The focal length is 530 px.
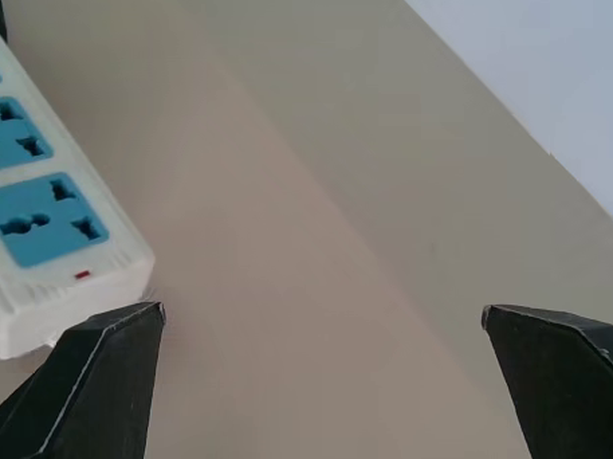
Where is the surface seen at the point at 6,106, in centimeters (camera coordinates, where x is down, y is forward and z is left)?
(-5.1, 21.6, 12.5)

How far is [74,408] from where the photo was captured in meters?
0.061

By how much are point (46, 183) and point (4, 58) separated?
7.1 cm

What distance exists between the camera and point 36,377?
6.5 cm

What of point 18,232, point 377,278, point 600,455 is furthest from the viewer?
point 377,278

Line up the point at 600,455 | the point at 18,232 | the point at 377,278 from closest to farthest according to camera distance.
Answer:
the point at 600,455 < the point at 18,232 < the point at 377,278

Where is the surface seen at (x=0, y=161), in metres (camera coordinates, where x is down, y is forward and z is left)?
(-0.026, 0.196, 0.116)

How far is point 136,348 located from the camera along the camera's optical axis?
0.086 m

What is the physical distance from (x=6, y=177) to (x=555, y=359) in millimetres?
193

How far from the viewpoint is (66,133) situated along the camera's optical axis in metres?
0.220

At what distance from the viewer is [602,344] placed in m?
0.073

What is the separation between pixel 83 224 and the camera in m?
0.201

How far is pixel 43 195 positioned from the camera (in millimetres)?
196

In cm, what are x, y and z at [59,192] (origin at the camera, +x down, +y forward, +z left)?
(-1.5, 20.6, 9.8)

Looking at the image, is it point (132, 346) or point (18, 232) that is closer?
point (132, 346)

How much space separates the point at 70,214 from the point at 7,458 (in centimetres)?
15.7

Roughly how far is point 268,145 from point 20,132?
0.630ft

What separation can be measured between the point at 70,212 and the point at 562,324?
176 mm

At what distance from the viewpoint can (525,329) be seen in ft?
0.293

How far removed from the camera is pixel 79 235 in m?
0.195

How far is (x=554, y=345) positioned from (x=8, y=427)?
0.249ft
